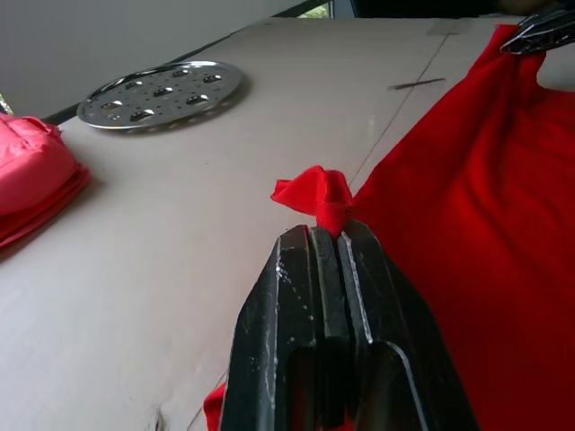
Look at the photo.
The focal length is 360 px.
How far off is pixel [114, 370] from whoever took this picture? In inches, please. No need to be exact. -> About 6 in.
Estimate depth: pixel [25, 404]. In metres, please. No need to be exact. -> About 0.15 m.
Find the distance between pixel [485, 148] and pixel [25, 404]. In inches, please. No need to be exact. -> About 12 in.
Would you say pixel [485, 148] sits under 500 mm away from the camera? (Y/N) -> Y.
